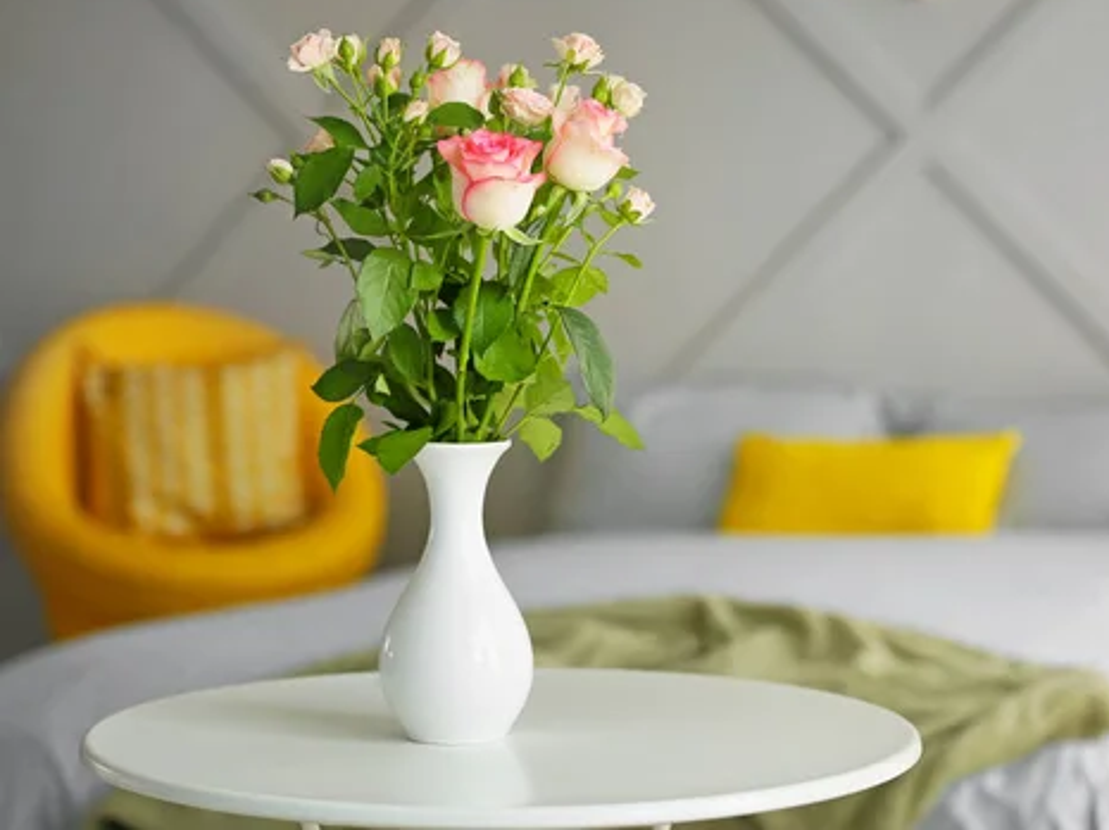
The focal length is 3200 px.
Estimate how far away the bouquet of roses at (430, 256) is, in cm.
239.2
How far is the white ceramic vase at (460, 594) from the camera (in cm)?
238.0
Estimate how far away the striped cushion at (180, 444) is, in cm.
487.2
